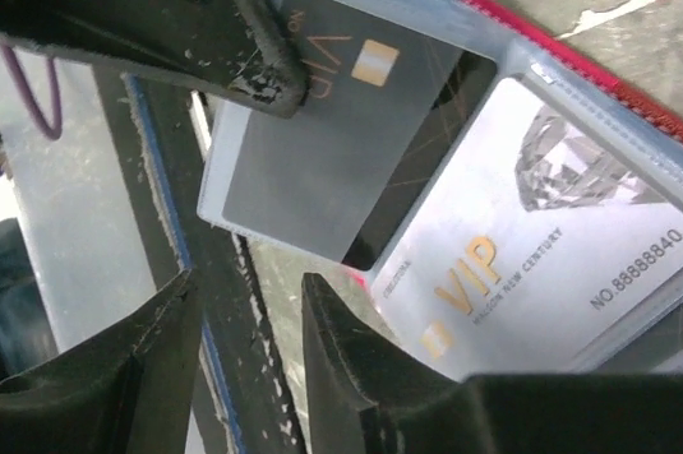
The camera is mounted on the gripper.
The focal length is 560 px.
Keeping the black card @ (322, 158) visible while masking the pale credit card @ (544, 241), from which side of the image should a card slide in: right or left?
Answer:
right
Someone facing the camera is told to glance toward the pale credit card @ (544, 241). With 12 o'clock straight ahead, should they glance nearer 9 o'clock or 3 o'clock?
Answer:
9 o'clock
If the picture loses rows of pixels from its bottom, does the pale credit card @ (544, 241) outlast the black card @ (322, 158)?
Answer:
no
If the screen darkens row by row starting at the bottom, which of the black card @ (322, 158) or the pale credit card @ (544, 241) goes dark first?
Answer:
the pale credit card
